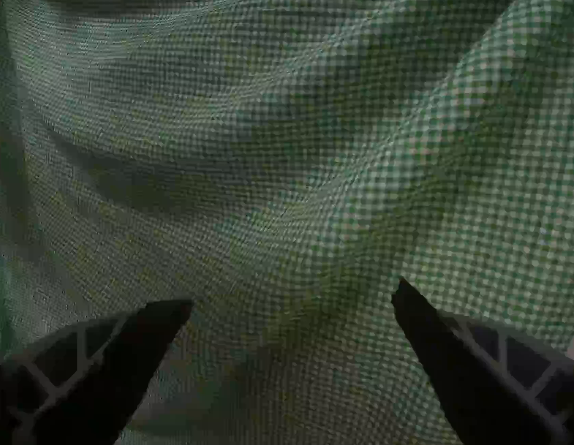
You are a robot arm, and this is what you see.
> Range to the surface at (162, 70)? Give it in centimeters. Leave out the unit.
30.8
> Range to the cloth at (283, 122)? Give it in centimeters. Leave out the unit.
24.5
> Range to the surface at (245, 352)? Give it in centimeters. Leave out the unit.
28.2
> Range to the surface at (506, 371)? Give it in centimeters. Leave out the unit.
6.6
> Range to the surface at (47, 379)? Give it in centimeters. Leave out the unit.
6.4
